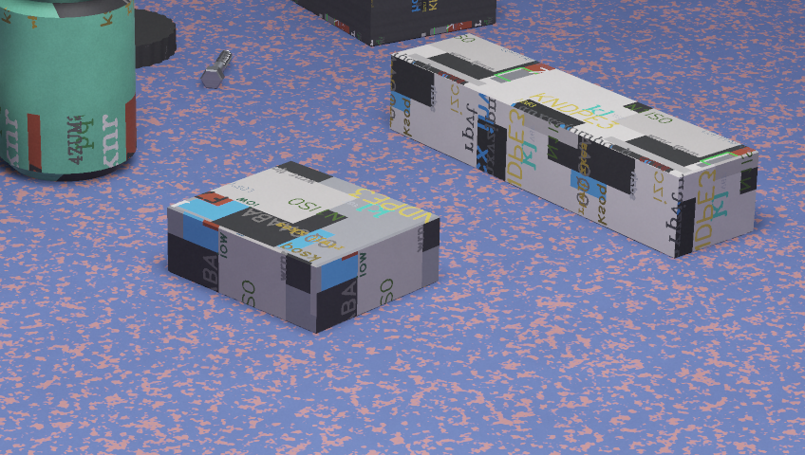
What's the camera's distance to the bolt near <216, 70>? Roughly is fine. approx. 4 ft
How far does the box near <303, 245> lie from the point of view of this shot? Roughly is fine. approx. 4 ft
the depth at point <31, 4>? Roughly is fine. approx. 4 ft
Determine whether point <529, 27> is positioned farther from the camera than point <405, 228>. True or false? true
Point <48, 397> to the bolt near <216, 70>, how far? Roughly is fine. approx. 1 ft
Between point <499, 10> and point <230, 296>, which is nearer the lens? point <230, 296>
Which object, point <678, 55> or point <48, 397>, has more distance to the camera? point <678, 55>
